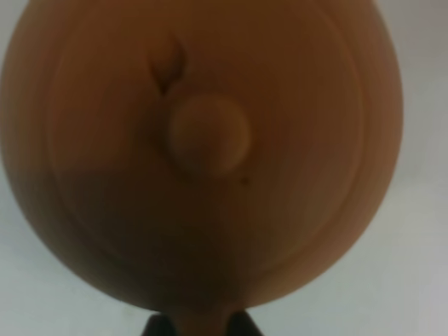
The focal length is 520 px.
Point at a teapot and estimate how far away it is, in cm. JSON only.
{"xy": [192, 153], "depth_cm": 14.9}
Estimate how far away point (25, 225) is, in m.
0.17
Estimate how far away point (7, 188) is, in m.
0.17
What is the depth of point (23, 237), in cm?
17.0
